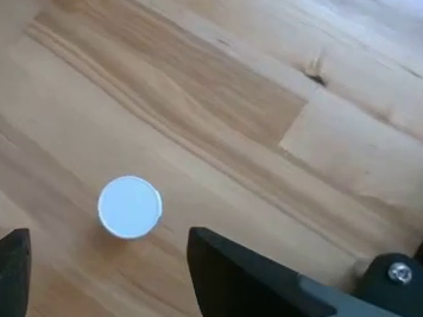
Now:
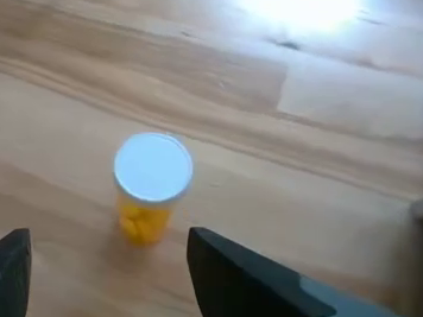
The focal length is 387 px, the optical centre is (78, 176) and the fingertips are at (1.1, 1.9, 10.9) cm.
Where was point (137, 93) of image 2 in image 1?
[157, 95]
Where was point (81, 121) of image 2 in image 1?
[100, 113]
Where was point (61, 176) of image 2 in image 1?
[71, 161]
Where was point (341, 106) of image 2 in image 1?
[340, 156]
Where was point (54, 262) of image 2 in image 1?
[53, 234]
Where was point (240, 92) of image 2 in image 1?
[251, 117]
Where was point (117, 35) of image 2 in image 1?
[157, 27]
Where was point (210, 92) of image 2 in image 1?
[224, 110]
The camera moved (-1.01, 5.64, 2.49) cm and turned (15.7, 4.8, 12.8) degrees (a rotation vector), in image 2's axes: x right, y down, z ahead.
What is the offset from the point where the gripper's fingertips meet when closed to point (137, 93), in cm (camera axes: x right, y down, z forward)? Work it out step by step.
In image 1: (157, 95)
Lens distortion: small
With the camera's turn undone = (157, 95) rotated by (-15.7, -4.8, -12.8) degrees = (115, 190)
Parallax in y = 190 - 93 = 97 px
Pixels from centre = 190 - 176 = 14 px
Depth = (focal length * move down - pixels from centre * move ahead) / parallax = (387 * 5.64 - 14 * 2.49) / 97 = (2182.68 - 34.86) / 97 = 2147.82 / 97 = 22.1 cm
Right of the camera = (x - centre x) * depth / focal length = (137 - 78) * 22.1 / 387 = 3.4 cm
Down from the camera = (y - centre y) * depth / focal length = (93 - 176) * 22.1 / 387 = -4.7 cm
Offset = (right, down, depth) - fingertips = (3.4, -4.7, 22.1) - (1.1, 1.9, 10.9) = (2.3, -6.6, 11.2) cm
Is that point where the fingertips would close? no
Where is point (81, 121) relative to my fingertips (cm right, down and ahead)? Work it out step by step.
In image 1: (100, 113)
Lens distortion: small
With the camera's turn undone = (100, 113) rotated by (-15.7, -4.8, -12.8) degrees = (65, 219)
Parallax in y = 219 - 121 = 98 px
Pixels from centre = 219 - 176 = 43 px
Depth = (focal length * move down - pixels from centre * move ahead) / parallax = (387 * 5.64 - 43 * 2.49) / 98 = (2182.68 - 107.07) / 98 = 2075.61 / 98 = 21.2 cm
Right of the camera = (x - centre x) * depth / focal length = (81 - 78) * 21.2 / 387 = 0.2 cm
Down from the camera = (y - centre y) * depth / focal length = (121 - 176) * 21.2 / 387 = -3.0 cm
Offset = (right, down, depth) - fingertips = (0.2, -3.0, 21.2) - (1.1, 1.9, 10.9) = (-0.9, -4.9, 10.3) cm
Is that point where the fingertips would close? no
